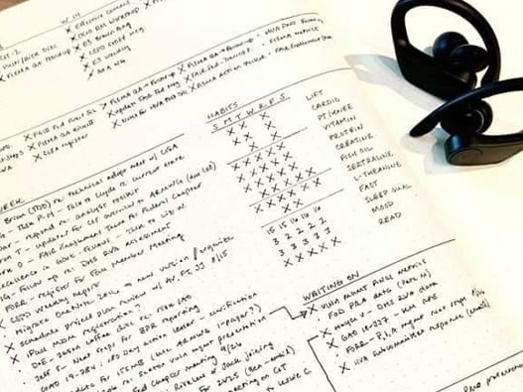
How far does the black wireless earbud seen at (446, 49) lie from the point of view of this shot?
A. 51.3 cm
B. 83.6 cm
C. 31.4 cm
A.
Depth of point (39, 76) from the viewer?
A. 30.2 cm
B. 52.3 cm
B.
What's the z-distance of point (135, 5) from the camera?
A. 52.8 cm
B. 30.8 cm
A.
